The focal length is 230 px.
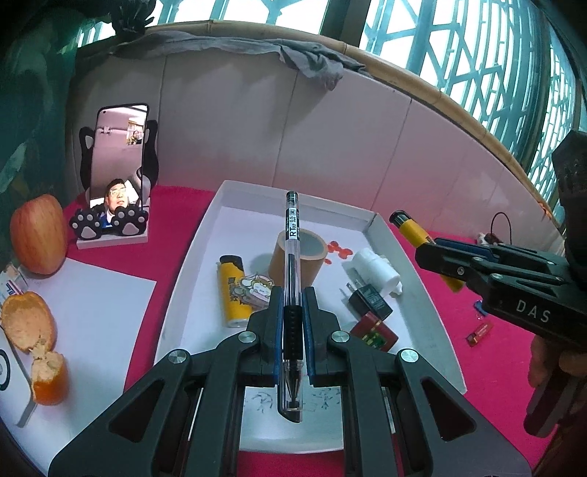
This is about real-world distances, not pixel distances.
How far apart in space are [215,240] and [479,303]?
1.396 feet

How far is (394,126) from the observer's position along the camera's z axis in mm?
319

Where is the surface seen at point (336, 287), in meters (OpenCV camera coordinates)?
(0.053, 0.054, 0.254)

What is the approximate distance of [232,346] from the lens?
0.072 metres

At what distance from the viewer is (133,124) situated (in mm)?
200

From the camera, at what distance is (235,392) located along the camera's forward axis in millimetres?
53

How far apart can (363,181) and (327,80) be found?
0.619 ft

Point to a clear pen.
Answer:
(292, 294)

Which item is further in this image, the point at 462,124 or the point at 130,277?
the point at 462,124

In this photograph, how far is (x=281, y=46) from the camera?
0.230 m

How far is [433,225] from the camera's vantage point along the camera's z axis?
18.21 inches

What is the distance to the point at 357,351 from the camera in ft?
0.228

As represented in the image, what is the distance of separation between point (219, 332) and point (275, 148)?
0.269 metres

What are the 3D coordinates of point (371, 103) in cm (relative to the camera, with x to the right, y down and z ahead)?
(12.7, -21.7, 29.3)

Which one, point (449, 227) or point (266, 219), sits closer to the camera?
point (266, 219)

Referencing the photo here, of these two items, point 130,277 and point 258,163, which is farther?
point 258,163

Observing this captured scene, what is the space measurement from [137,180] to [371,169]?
358 millimetres

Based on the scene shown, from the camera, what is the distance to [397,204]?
1.366 ft

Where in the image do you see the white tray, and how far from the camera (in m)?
(371,217), 0.356 m
